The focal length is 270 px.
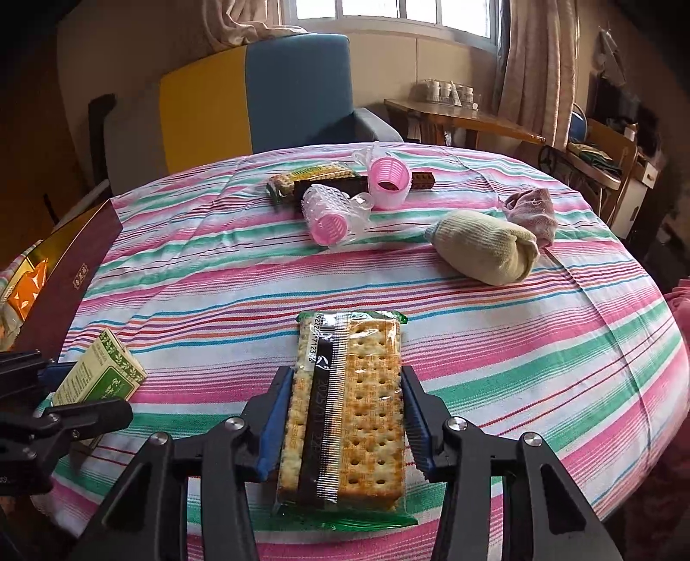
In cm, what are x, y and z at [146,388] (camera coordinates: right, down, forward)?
(-11.6, 5.0, 11.8)

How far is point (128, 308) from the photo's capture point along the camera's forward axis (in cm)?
16.5

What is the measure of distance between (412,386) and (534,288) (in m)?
0.141

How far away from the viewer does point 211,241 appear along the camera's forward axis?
0.220m

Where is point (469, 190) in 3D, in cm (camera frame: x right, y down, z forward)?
(14.9, -13.3, 27.0)

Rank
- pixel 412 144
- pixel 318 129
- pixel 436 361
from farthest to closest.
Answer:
pixel 318 129
pixel 412 144
pixel 436 361

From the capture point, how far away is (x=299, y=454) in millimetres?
84

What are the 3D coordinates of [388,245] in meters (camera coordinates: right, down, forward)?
(0.034, -0.045, 0.199)

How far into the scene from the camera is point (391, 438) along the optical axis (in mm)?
88

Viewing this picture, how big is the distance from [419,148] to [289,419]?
17.38 inches

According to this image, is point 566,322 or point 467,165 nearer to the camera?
point 566,322

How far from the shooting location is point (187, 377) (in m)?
0.125

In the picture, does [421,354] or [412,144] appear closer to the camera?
[421,354]

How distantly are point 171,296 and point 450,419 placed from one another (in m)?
0.196

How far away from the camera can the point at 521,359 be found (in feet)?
0.408

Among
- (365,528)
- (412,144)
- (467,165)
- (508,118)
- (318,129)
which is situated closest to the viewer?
(365,528)

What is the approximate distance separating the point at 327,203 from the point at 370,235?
0.147 ft

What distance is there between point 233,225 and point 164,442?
0.220 meters

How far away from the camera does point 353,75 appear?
0.854 m

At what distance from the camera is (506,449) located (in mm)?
64

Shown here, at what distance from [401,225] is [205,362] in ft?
0.601

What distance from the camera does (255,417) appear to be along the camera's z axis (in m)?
0.080

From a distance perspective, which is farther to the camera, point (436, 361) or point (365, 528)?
point (436, 361)
